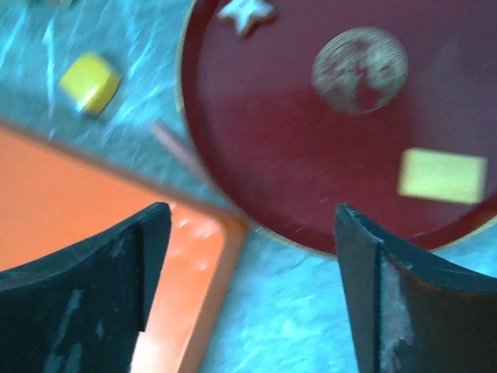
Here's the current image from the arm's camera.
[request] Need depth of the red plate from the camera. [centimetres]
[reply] The distance between the lens and the red plate is 31.5 cm.
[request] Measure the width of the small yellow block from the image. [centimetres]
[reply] To fit around the small yellow block, the fingers should spread 4.8 cm.
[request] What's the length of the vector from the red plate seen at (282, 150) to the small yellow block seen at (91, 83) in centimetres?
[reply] The distance from the red plate to the small yellow block is 18.5 cm.
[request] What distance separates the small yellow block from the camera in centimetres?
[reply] Looking through the camera, the small yellow block is about 33.7 cm away.
